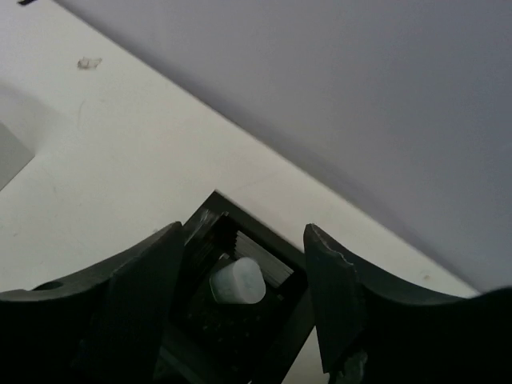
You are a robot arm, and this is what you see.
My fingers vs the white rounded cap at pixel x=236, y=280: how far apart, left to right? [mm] Left: 7 mm.
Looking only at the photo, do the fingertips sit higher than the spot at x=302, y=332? Yes.
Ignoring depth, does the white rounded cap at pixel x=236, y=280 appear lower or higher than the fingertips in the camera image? Lower.
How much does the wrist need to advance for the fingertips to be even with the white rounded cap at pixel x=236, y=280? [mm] 10 mm.
